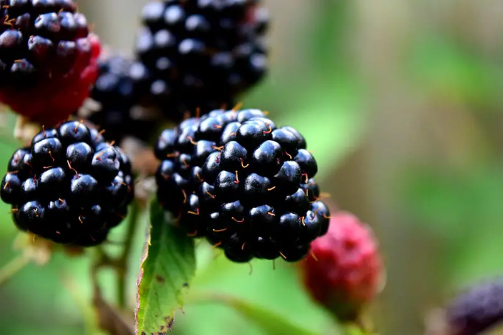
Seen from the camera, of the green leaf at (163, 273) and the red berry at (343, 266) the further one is the red berry.
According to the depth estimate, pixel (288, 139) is eleven centimetres from the camera.
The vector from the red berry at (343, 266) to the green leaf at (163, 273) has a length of four centimetres.
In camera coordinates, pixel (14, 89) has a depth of eleven centimetres.
